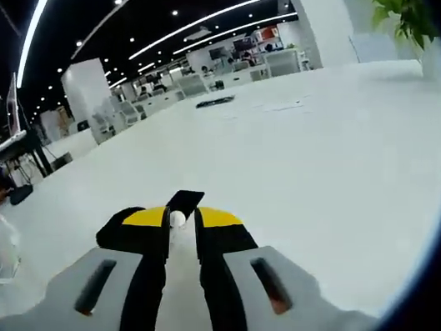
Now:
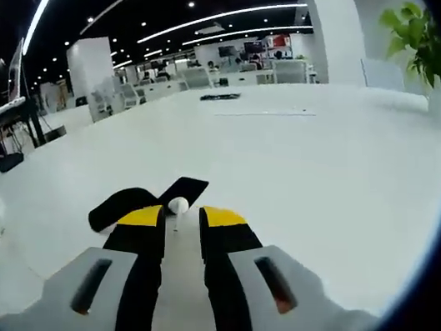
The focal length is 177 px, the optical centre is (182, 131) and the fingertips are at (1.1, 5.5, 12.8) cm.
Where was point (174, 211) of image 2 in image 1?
[171, 224]
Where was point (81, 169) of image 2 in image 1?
[88, 193]
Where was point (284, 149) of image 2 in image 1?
[280, 144]
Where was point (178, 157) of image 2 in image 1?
[177, 169]
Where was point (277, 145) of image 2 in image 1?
[272, 141]
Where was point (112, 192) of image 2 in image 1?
[116, 212]
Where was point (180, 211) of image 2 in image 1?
[176, 224]
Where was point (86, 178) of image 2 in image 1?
[93, 201]
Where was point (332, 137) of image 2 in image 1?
[328, 123]
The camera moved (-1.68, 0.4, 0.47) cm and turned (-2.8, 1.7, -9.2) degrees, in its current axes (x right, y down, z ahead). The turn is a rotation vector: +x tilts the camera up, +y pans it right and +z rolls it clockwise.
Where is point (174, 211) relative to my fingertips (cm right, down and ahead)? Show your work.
Match in image 1: (171, 224)
Lens distortion: significant, but it mostly cancels in the depth
With the camera's turn undone = (171, 224) rotated by (2.8, -1.7, 9.2) degrees = (152, 210)
Parallax in x = 152 - 174 = -22 px
Pixels from centre = 152 - 182 = -30 px
Depth = (focal length * move right - pixels from centre * move ahead) / parallax = (177 * (-1.68) - (-30) * 0.47) / (-22) = (-297.36 - (-14.1)) / (-22) = -283.26 / (-22) = 12.9 cm
Right of the camera ≈ -0.6 cm
Down from the camera ≈ 6.3 cm
From the fingertips = (right, down, depth) - fingertips = (-0.6, 6.3, 12.9) - (1.1, 5.5, 12.8) = (-1.7, 0.8, 0.1) cm
If I closed now, would that point be between the fingertips? yes
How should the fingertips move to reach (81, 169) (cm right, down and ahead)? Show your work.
Match in image 1: (88, 193)
Lens distortion: too large to triangulate
Depth ≈ 25.8 cm
Right of the camera ≈ -17.0 cm
Down from the camera ≈ 6.4 cm
From the fingertips = (right, down, depth) - fingertips = (-17.0, 6.4, 25.8) - (1.1, 5.5, 12.8) = (-18.1, 0.9, 13.0) cm
If I closed now, would that point be between the fingertips? no
